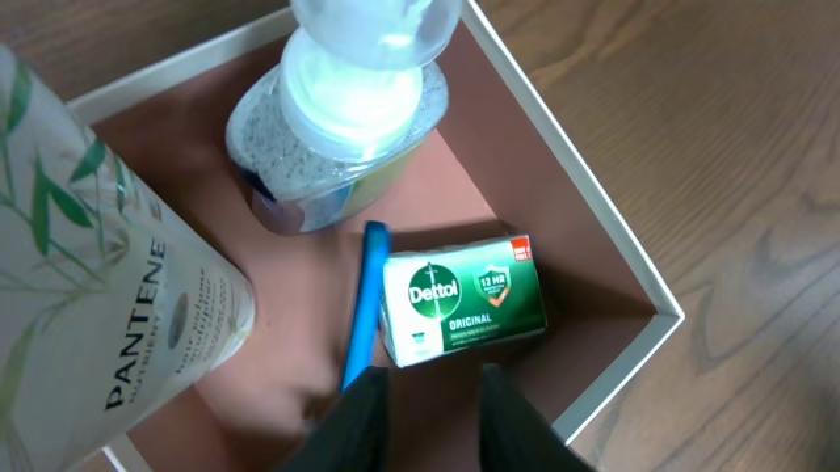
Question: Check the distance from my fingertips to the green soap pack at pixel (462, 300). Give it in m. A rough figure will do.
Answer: 0.13

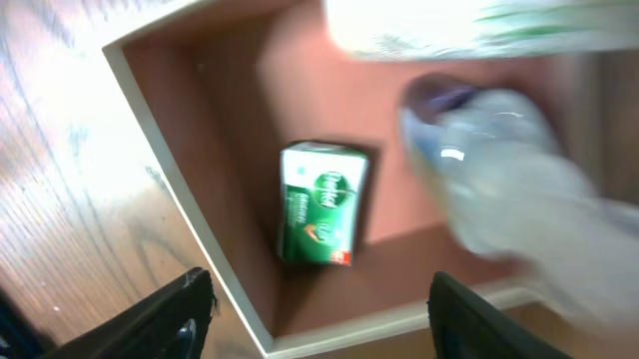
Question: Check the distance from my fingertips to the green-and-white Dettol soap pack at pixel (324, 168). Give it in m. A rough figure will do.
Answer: 0.13

